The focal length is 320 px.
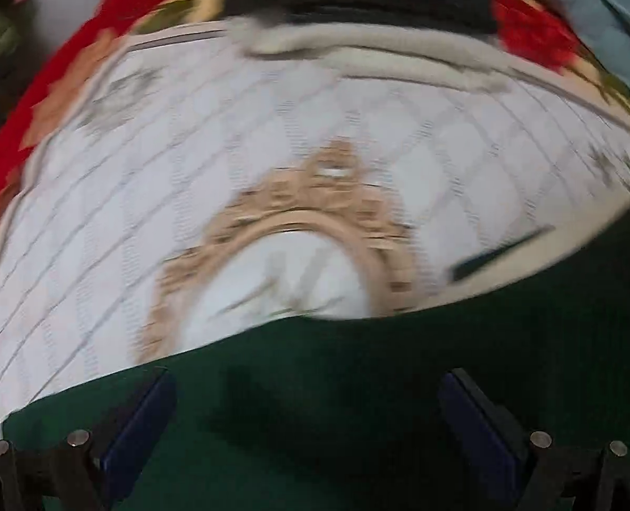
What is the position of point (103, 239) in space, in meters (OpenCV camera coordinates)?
(-0.218, -0.020, 0.279)

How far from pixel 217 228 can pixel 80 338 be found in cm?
18.0

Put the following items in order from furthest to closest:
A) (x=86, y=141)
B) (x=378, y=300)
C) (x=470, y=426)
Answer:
1. (x=86, y=141)
2. (x=378, y=300)
3. (x=470, y=426)

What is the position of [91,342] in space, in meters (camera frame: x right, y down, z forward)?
(-0.213, 0.080, 0.243)

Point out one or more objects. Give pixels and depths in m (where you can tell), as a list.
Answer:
- gold oval motif (287, 256): 0.253 m
- red flowered blanket (13, 156)
- dark green garment (408, 418)
- white quilted cover (250, 141): 0.298 m

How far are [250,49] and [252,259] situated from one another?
0.290 m

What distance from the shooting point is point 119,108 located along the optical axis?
1.144ft

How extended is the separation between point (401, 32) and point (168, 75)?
0.306m

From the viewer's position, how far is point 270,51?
335 millimetres

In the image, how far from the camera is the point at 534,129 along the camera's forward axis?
0.941 ft

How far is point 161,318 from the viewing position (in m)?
0.245

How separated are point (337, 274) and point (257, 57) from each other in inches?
12.00

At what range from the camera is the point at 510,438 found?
0.204ft

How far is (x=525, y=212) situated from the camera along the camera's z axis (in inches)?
9.96

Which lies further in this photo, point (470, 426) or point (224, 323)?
point (224, 323)

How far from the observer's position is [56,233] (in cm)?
29.1

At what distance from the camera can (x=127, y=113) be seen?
0.342 m

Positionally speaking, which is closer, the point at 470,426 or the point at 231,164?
the point at 470,426
